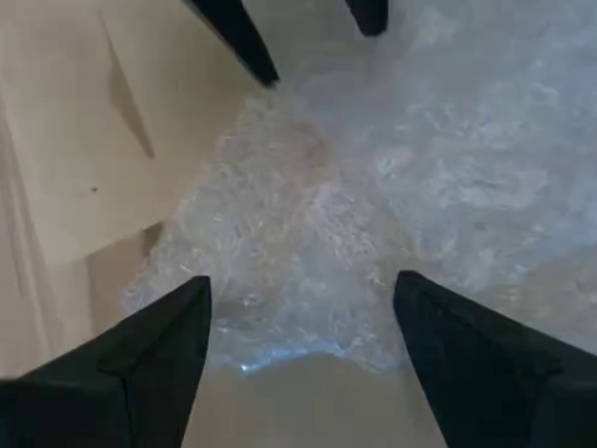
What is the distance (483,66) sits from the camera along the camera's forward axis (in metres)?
0.12

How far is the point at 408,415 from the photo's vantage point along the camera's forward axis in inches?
3.95

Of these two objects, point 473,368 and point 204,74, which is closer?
point 473,368

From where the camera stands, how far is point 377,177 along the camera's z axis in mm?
116

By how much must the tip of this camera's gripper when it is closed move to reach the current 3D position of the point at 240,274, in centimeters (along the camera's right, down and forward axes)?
(-2.0, -0.5, 0.1)

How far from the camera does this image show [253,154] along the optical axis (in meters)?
0.12

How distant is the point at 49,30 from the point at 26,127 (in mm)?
39

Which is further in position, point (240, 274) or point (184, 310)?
point (240, 274)

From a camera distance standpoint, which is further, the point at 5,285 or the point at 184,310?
the point at 5,285

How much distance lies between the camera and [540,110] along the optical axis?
0.392 feet

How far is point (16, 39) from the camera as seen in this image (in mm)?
135

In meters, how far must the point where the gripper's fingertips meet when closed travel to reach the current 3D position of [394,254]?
0.02

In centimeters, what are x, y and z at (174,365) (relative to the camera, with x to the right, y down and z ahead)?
(-2.3, 2.6, 7.3)

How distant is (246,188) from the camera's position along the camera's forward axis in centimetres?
11.7

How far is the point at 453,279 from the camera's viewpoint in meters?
0.11

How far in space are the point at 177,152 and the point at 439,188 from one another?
7.7 centimetres

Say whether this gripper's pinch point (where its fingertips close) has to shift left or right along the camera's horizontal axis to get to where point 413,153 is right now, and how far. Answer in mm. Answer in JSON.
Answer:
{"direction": "right", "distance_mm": 29}

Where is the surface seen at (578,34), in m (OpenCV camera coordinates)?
(0.084, -0.057, 0.125)

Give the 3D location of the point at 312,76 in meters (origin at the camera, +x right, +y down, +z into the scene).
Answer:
(0.004, -0.046, 0.126)

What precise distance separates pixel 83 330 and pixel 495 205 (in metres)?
0.12

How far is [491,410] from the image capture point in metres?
0.07

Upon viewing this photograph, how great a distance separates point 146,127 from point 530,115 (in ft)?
0.37

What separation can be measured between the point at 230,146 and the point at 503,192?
0.08 m

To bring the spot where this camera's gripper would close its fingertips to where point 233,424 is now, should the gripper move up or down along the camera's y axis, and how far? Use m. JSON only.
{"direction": "down", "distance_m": 0.031}

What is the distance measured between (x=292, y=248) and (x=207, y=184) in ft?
0.10
